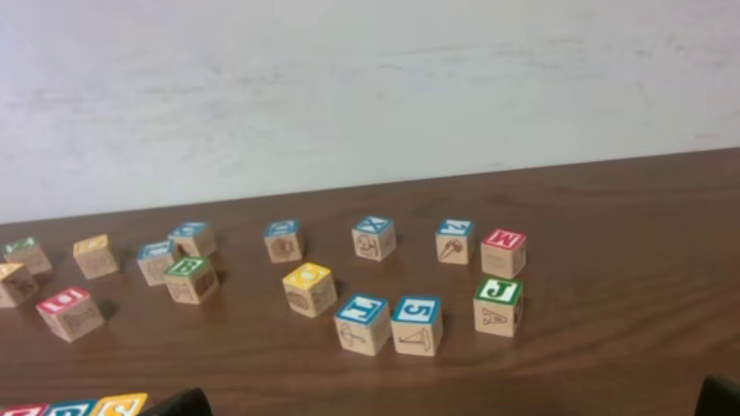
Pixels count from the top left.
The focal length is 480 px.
Suppose the robot is aiming for the pale wooden cube at pixel (x=309, y=287) but is positioned above the yellow-faced cube at pixel (x=94, y=258) by mistake. To fix this, should it move right or left?
=> right
Suppose the pale wooden cube at pixel (x=309, y=287) is pushed on its right side, camera view. Does it slide toward the yellow-faced cube at pixel (x=94, y=258)?
=> yes
